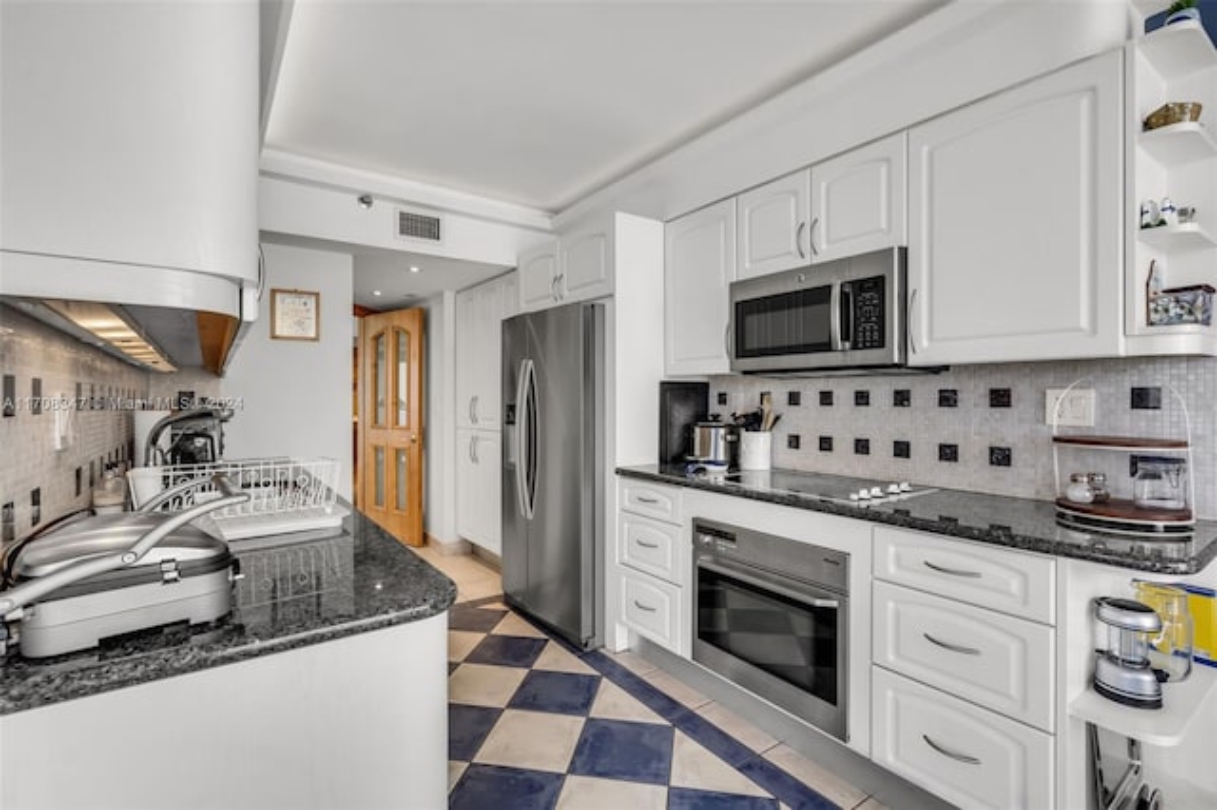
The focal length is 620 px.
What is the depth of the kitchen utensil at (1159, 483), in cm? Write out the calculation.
Endpoints: (1132, 483), (1185, 483)
Actual size ~ 13.9 cm
Size in the image = 1185 - 1132 = 53 px
Depth = focal length * actual size / size in the image = 620 * 13.9 / 53 = 162.6 cm
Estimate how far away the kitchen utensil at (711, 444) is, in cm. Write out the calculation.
Endpoints: (690, 444), (739, 444)
Actual size ~ 23.3 cm
Size in the image = 739 - 690 = 49 px
Depth = focal length * actual size / size in the image = 620 * 23.3 / 49 = 294.8 cm
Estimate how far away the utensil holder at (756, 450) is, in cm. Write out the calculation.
Endpoints: (756, 430), (756, 471)
Actual size ~ 18.5 cm
Size in the image = 471 - 430 = 41 px
Depth = focal length * actual size / size in the image = 620 * 18.5 / 41 = 279.8 cm
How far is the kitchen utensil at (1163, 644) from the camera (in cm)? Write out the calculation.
Endpoints: (1158, 582), (1179, 681)
Actual size ~ 26.7 cm
Size in the image = sqrt((1179 - 1158)**2 + (681 - 582)**2) = 101 px
Depth = focal length * actual size / size in the image = 620 * 26.7 / 101 = 163.9 cm
